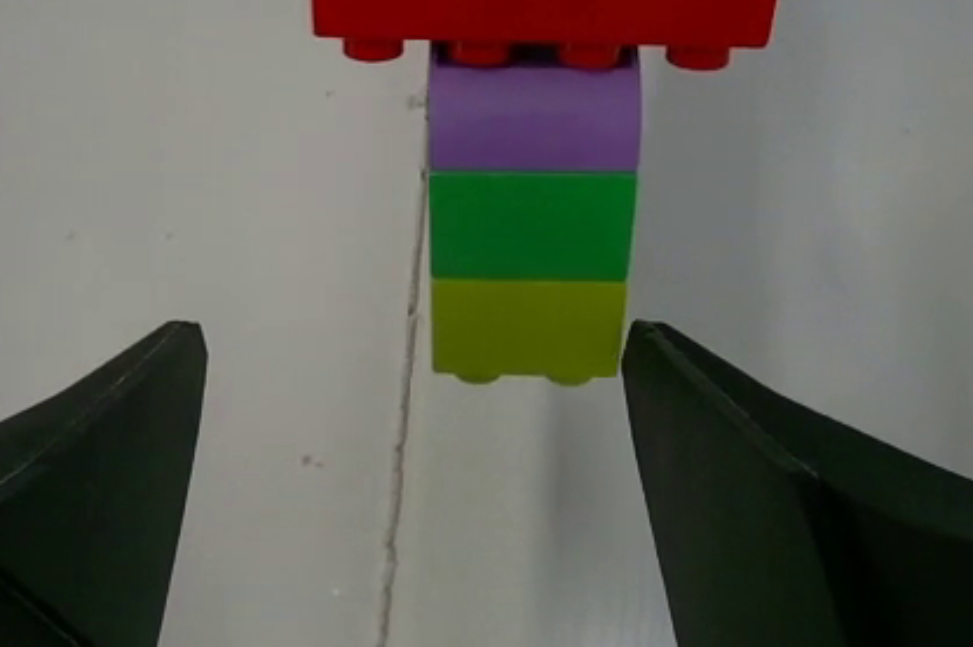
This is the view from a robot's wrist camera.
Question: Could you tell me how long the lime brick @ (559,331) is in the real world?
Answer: Maybe 3.1cm.

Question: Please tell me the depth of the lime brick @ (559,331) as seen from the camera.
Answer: The lime brick @ (559,331) sits about 15.1cm away.

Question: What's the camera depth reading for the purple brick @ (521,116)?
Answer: Depth: 13.3cm.

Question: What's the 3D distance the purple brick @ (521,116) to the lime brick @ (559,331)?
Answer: Approximately 3.8cm.

